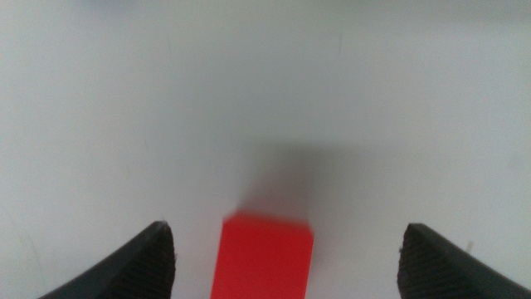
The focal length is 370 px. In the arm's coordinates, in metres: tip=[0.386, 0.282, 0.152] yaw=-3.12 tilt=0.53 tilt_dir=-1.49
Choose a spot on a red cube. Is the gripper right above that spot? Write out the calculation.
Red cube: at (266, 243)
Spot straight below the gripper: (282, 238)
Error right in the picture ≈ -0.009 m
Error up in the picture ≈ -0.003 m
Picture right, in the arm's axes = (cos(yaw), sin(yaw)) = (cos(-3.12), sin(-3.12)) = (-1.000, -0.022)
Picture up, in the arm's axes = (-sin(yaw), cos(yaw)) = (0.022, -1.000)
Move = error right × picture right + error up × picture up = -0.009 × (-1.000, -0.022) + (-0.003) × (0.022, -1.000) = (0.009, 0.003) m
Target = tip + move = (0.386, 0.282) + (0.009, 0.003) = (0.395, 0.285) m
Distance to move = √(0.009² + 0.003²) = 0.009 m
Lined up (within 0.02 m)? 0.009 < 0.02, so yes
